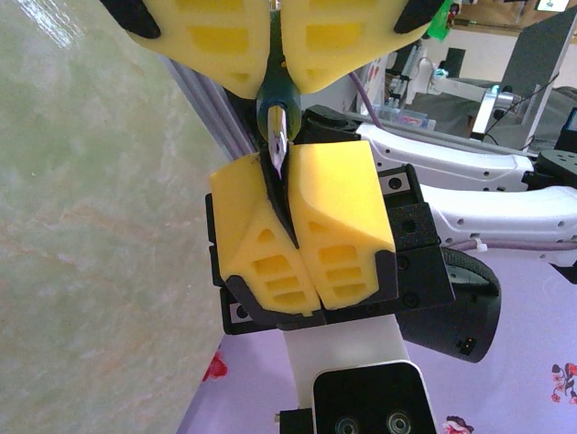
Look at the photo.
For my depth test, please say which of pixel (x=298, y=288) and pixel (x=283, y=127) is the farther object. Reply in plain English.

I'd go with pixel (x=298, y=288).

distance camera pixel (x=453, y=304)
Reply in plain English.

Approximately 20.4 cm.

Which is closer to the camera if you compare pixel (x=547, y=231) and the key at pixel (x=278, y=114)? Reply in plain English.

Going with the key at pixel (x=278, y=114).

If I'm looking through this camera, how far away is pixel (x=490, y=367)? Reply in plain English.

The camera is 62.7 cm from pixel (x=490, y=367).

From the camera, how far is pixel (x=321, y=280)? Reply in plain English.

Close to 11.1 cm.

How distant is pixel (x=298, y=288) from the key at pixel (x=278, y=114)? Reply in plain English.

Straight line: 5.6 cm.

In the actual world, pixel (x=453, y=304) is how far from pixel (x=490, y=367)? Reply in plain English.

I'd say 54.2 cm.

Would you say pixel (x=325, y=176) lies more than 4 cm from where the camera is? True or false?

true

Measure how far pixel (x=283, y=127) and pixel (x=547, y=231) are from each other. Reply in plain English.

It's about 31.2 cm.

